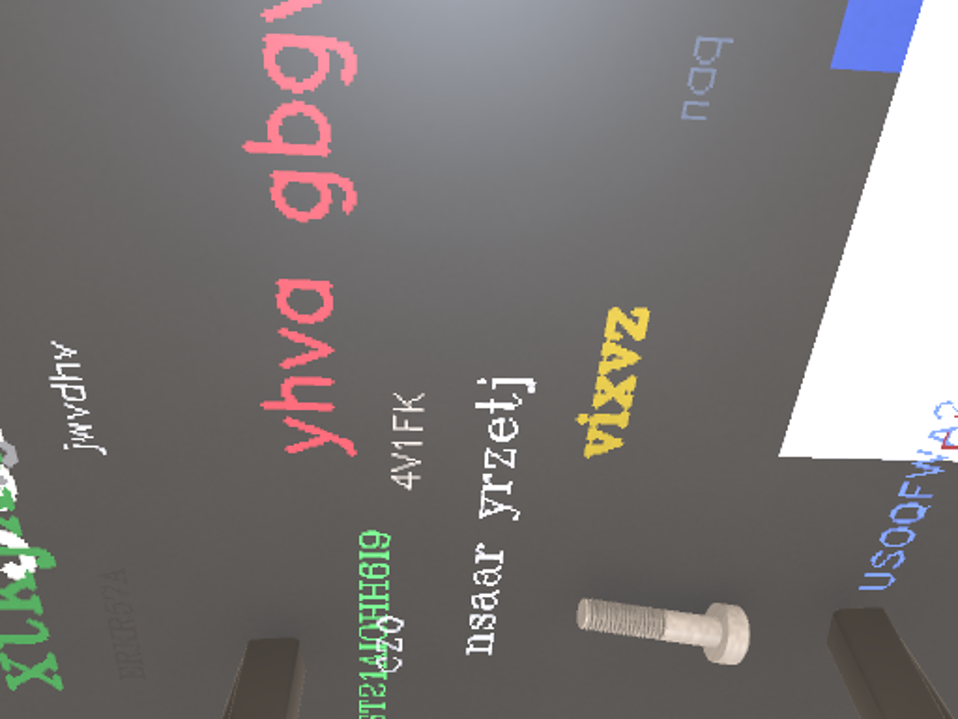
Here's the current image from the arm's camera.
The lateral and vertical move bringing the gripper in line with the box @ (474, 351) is 1.2 centimetres left and 4.3 centimetres up.
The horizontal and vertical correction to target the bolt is 1.8 centimetres right and 0.3 centimetres up.
